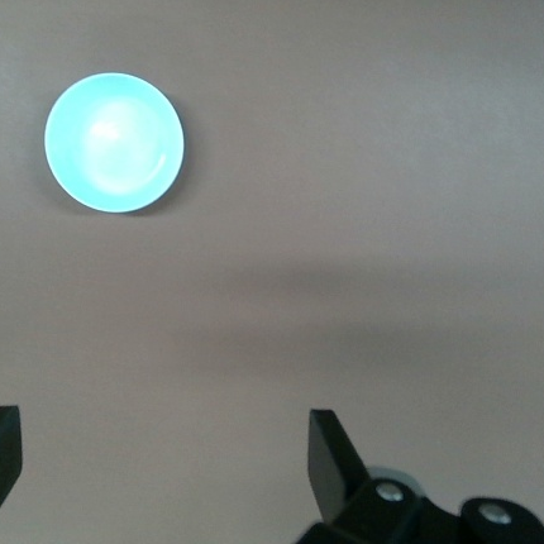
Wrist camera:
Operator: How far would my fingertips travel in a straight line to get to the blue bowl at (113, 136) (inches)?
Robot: 13.7 in.
